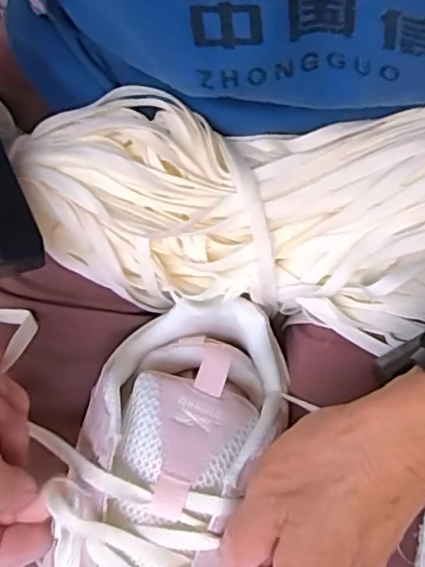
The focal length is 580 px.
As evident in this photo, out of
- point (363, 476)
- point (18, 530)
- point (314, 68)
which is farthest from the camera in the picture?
point (18, 530)

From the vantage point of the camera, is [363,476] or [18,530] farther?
[18,530]

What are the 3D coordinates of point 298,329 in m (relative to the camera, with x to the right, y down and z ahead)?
(0.055, 0.028, 0.363)

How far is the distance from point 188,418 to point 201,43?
18.0 centimetres

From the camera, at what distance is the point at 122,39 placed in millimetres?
254

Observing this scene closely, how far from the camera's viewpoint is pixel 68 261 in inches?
13.19

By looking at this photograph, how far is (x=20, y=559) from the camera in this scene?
28.1 cm

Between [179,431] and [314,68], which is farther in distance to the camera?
[179,431]

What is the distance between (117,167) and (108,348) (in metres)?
0.109

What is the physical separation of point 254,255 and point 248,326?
5.0cm

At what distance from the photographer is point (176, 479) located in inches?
11.45

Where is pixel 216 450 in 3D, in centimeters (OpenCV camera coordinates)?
(0.3, 8.3, 30.1)

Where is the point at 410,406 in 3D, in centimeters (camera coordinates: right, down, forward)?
(7.4, 4.5, 21.5)

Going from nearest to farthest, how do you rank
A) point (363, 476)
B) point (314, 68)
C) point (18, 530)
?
point (363, 476), point (314, 68), point (18, 530)

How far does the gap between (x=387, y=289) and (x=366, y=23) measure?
0.404 feet

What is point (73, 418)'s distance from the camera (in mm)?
343

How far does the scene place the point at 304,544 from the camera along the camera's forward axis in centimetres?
22.6

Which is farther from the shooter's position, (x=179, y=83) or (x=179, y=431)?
(x=179, y=431)

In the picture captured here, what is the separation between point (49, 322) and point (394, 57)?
230 mm

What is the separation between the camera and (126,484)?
0.289 metres

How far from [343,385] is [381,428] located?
0.088 meters

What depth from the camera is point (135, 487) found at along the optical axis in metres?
0.289

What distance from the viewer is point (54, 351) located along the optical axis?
337 mm
